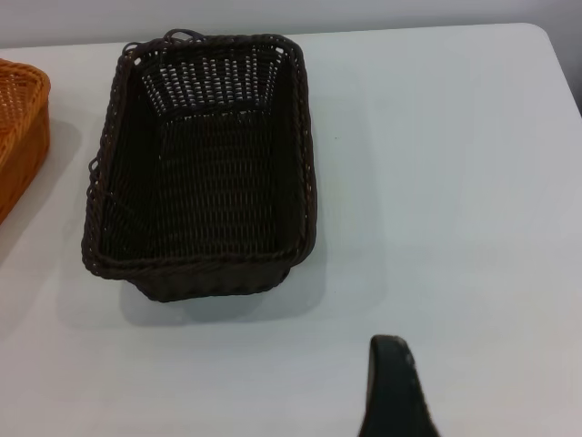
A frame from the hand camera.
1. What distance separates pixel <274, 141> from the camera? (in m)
About 0.616 m from the camera.
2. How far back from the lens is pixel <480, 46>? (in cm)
That's 69.9 cm.
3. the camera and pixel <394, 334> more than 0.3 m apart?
Yes.
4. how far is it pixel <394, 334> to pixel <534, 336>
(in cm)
It's about 12.1 cm.
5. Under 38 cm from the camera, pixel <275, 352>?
No.
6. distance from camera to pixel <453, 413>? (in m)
Roughly 0.456 m.
